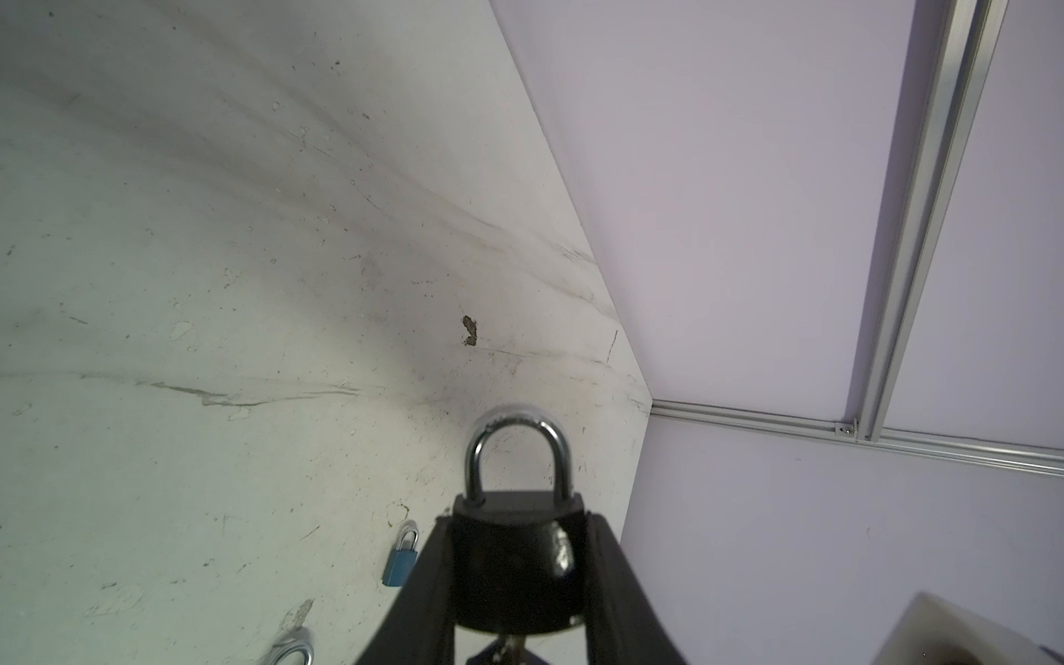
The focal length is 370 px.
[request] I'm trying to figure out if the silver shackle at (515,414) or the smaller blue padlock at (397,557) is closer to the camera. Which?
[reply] The silver shackle
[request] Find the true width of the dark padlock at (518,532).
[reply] 3.1 centimetres
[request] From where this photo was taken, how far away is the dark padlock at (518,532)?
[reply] 8.4 centimetres
